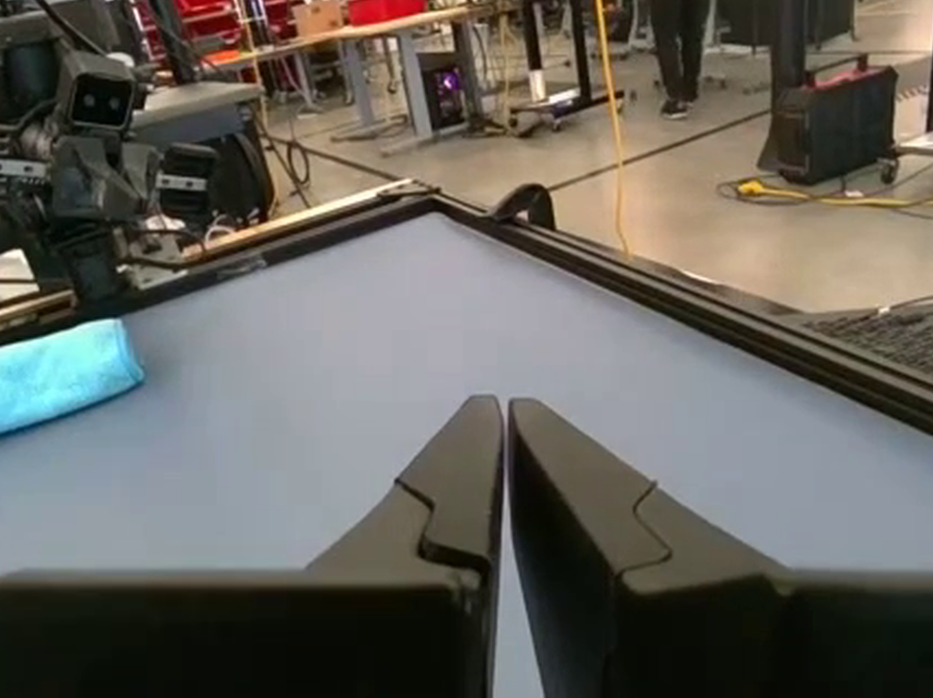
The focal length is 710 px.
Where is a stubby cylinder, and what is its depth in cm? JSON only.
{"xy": [22, 384], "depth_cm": 49.7}
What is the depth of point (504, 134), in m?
3.953
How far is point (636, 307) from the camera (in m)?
0.552
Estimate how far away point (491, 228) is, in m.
0.741
